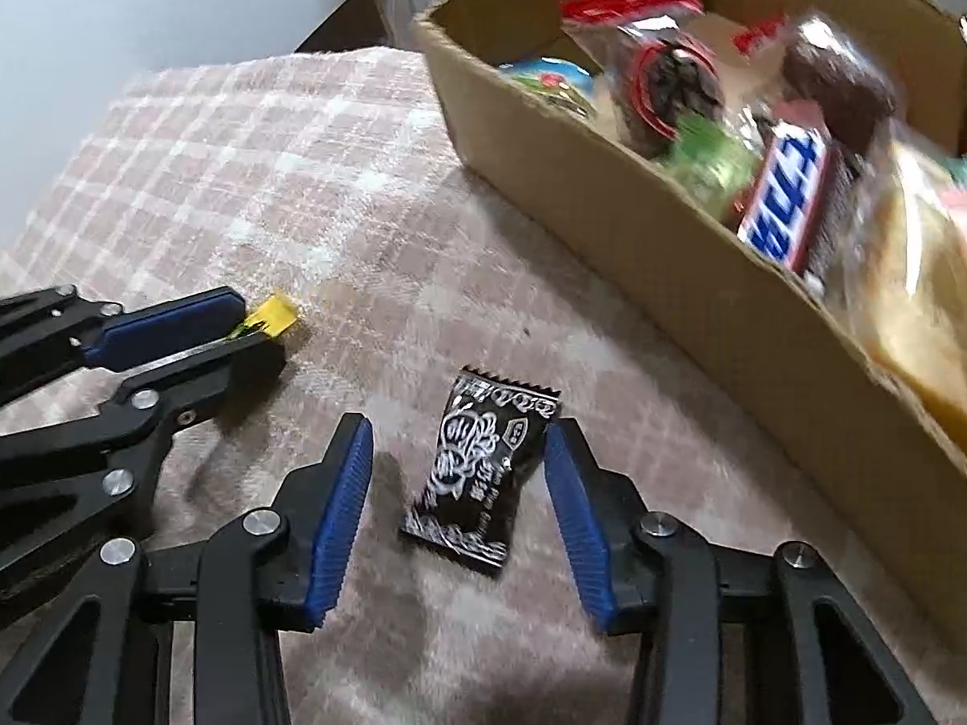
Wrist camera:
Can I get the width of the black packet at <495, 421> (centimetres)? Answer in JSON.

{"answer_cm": 2.3}

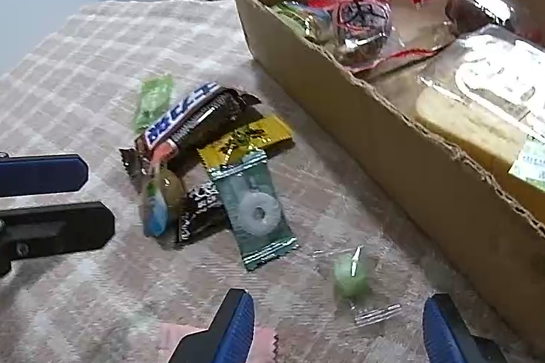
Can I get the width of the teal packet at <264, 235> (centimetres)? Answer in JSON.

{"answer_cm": 2.3}

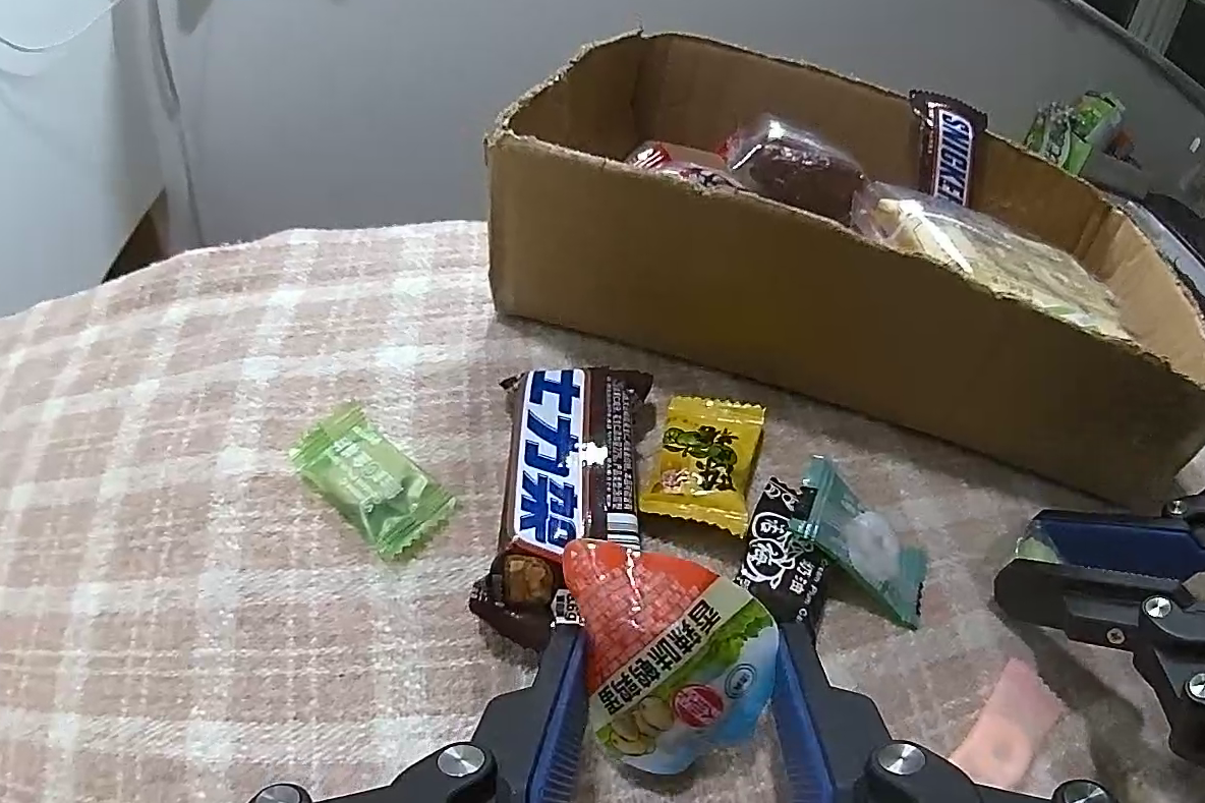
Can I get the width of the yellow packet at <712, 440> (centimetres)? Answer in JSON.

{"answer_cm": 2.5}

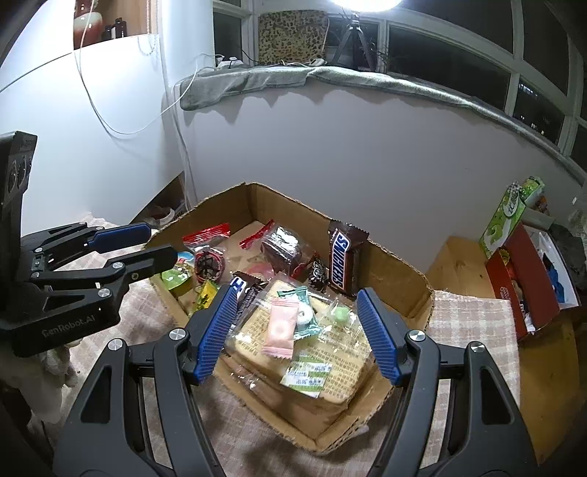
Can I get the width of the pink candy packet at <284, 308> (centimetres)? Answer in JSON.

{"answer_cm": 2.0}

